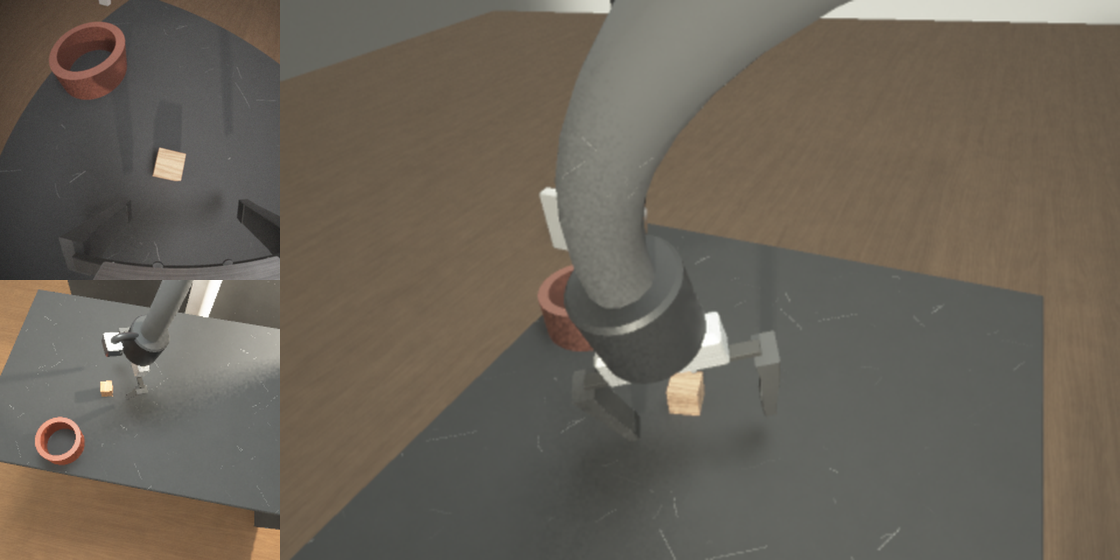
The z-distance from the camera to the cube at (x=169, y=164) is 0.173 metres.
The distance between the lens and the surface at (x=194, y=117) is 0.214 metres.
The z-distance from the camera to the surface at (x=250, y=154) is 0.200 metres.
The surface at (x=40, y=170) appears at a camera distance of 0.201 metres.
